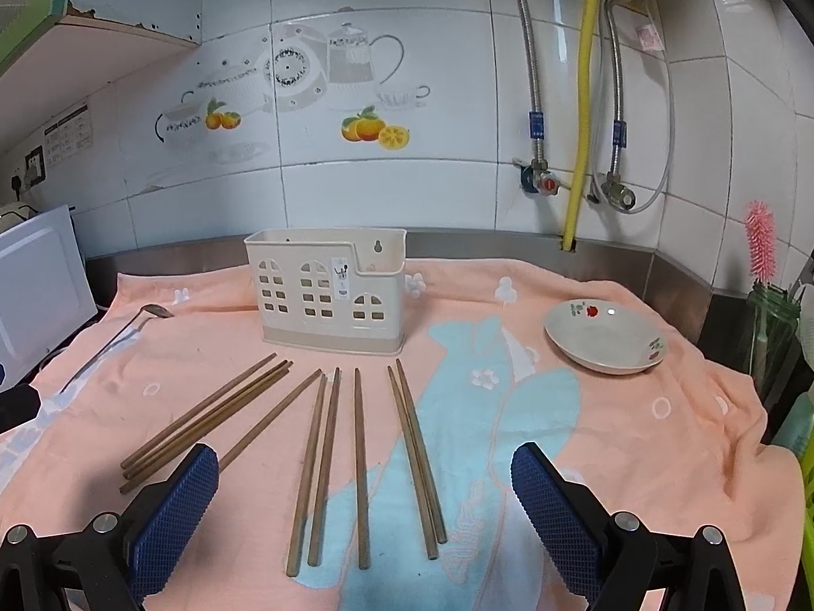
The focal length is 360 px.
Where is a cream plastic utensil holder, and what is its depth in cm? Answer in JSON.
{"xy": [328, 289], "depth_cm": 41.7}
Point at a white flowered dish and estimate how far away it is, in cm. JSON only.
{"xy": [609, 339], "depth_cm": 42.6}
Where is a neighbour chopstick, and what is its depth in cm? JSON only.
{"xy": [295, 546], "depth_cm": 23.4}
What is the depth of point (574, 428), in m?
0.310
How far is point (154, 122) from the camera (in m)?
0.471
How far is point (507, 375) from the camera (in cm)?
40.1
